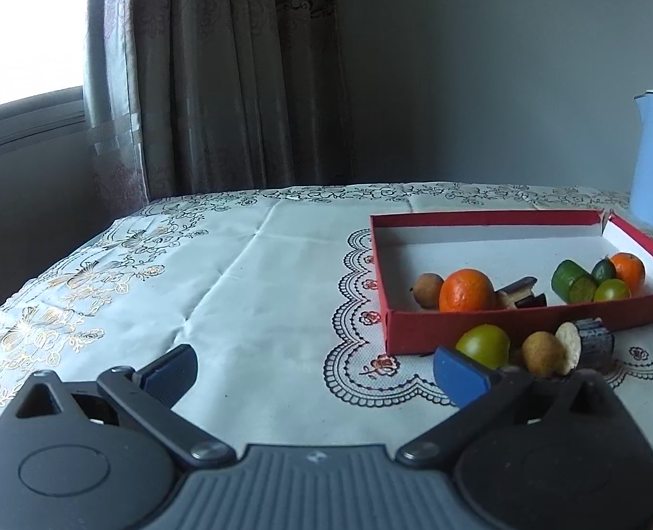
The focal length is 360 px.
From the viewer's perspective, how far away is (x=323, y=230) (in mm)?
437

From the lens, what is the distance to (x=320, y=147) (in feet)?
4.000

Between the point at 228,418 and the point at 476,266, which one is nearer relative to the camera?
the point at 228,418

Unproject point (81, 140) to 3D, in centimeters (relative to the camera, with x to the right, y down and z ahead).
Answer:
(-56.5, -28.8, 65.6)

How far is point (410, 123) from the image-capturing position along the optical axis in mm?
1171

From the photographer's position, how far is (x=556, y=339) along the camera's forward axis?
0.621 feet

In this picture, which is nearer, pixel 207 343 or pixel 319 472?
pixel 319 472

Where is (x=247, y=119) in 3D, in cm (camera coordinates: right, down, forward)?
(-20.2, -37.6, 86.3)

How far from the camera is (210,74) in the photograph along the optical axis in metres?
0.730

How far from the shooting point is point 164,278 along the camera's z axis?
346mm

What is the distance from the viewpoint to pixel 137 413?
71 millimetres

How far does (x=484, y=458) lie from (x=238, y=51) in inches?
37.98

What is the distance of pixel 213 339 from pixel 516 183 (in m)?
1.119

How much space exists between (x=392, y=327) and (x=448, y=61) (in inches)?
44.34

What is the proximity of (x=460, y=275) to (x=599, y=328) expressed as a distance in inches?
4.09

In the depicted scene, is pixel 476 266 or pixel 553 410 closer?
pixel 553 410

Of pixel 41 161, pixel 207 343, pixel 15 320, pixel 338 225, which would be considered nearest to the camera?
pixel 207 343

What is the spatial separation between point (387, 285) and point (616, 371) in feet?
0.667

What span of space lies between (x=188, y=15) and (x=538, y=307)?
81.4 centimetres

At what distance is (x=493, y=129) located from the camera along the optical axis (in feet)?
3.358

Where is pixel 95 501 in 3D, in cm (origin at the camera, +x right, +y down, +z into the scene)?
(-3.7, 3.9, 4.0)

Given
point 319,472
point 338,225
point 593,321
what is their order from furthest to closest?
point 338,225, point 593,321, point 319,472

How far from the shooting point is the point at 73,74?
2.019ft
